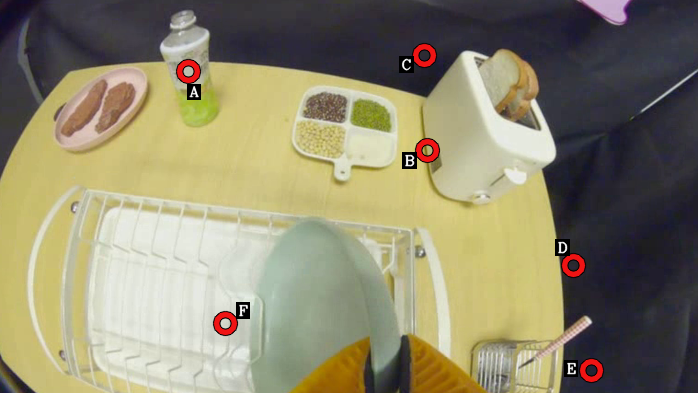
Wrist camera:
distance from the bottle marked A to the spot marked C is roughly 46.2 cm
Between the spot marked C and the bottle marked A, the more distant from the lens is the spot marked C.
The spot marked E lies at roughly 44.9 cm from the camera.
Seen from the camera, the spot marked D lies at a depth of 67.8 cm.
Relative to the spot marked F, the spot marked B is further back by 20.2 cm.
